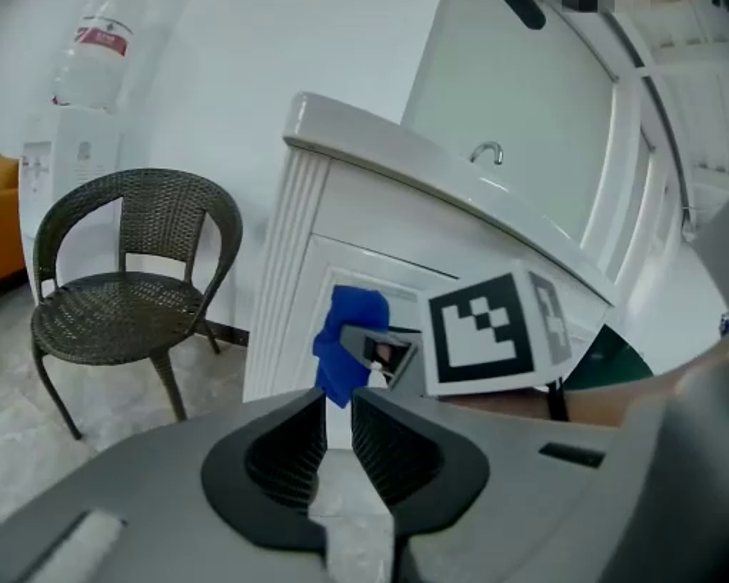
Q1. Relative to the camera, is the spot at pixel (412, 157) farther off than the spot at pixel (360, 445)? (Y/N)
A1. Y

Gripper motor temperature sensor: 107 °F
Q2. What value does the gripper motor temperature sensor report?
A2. 107 °F

Q3. From the camera, how far is the point seen at (340, 369) (mm)? A rough figure will do. Don't use digits.
A3. two hundred thirty-one millimetres

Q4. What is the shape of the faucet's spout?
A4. The spout is curved, like a hook.

Q5. So how far is the point seen at (340, 369) from the spot at pixel (192, 343) (mm)? A rough figure will do. Don't use digits.
A5. nine hundred one millimetres

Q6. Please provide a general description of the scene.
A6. The photo shows an indoor space with a pale floor, a dark woven chair on the left and a white cabinet with a faucet above it. A gripper occupies the foreground, and a blue item and a block bearing a black-and-white marker are visible just beyond it. A water dispenser stands against the wall behind the chair.

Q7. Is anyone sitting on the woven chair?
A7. No, the woven chair is empty.

